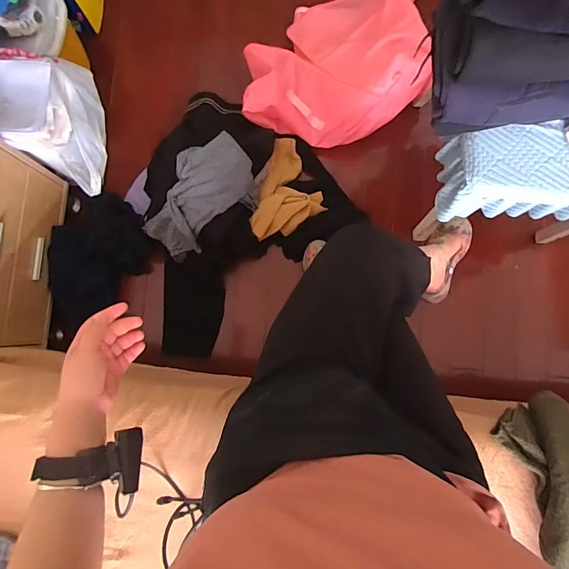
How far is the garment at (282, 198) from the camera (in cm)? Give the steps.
Opposite edges: (287, 138), (287, 236)
True size: about 29.5 cm
Size in pixels = 236 - 138 = 98 px
Focal length: about 380 px
Distance = focal length * true size / size in pixels = 380 * 29.5 / 98 = 114.4 cm
